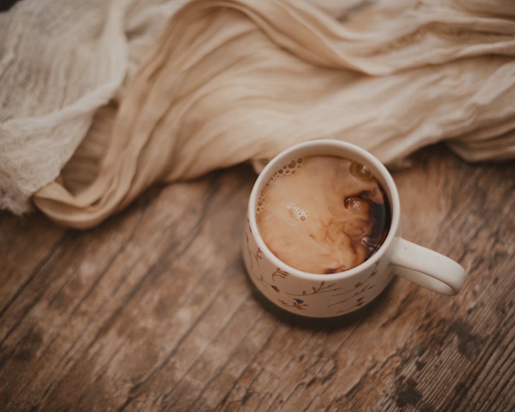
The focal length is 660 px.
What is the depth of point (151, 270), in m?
0.437
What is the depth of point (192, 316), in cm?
42.6
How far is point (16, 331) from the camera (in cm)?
42.6
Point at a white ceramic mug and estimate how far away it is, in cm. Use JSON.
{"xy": [356, 277], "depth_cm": 35.2}
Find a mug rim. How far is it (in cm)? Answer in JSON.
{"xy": [325, 151], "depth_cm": 39.1}
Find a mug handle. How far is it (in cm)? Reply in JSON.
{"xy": [427, 268], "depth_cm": 35.5}
